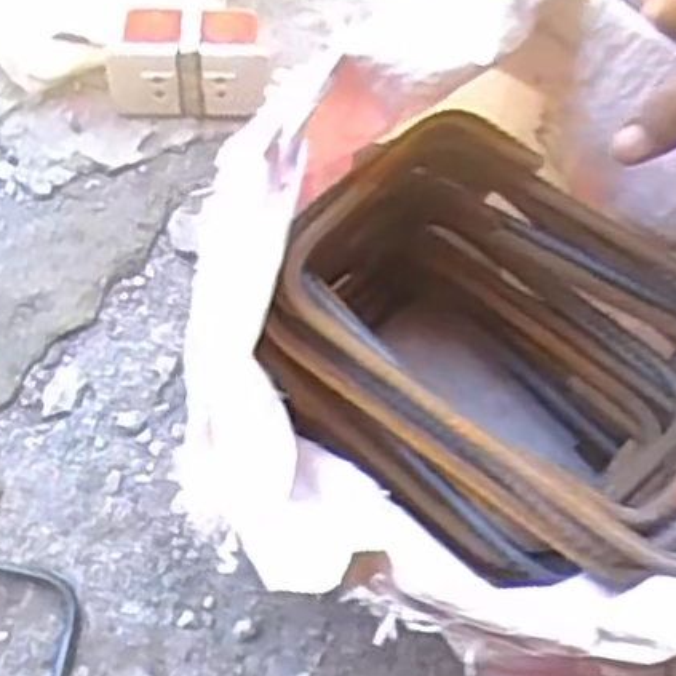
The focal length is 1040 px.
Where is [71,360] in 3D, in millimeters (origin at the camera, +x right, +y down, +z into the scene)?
(-195, 16, 748)

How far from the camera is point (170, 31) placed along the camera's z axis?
75.4cm

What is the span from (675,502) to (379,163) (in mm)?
224

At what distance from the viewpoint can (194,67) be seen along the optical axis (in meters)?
0.76

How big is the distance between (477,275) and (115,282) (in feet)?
0.91

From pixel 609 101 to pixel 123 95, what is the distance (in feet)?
1.39

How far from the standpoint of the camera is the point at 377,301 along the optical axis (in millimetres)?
721

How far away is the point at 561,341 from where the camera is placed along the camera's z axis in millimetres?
625

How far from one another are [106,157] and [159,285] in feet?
0.36

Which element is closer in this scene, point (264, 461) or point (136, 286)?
point (264, 461)

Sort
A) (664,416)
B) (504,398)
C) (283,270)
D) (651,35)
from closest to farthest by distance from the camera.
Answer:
(651,35), (283,270), (664,416), (504,398)

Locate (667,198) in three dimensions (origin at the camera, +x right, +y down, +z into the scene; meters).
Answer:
(0.152, -0.064, 0.491)

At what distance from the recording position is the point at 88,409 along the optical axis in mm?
737

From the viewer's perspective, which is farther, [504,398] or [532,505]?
[504,398]

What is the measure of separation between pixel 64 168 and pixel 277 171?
1.156 feet

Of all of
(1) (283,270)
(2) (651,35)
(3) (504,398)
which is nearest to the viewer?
(2) (651,35)

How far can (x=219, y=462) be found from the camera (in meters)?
0.49

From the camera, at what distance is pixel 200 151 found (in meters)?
0.81

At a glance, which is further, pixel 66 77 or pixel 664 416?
pixel 66 77

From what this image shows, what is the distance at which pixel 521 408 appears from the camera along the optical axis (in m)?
0.73

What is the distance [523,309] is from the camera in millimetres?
646

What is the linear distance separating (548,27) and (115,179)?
0.40 meters

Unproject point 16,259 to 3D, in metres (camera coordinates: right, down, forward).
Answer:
(-0.242, -0.059, 0.774)
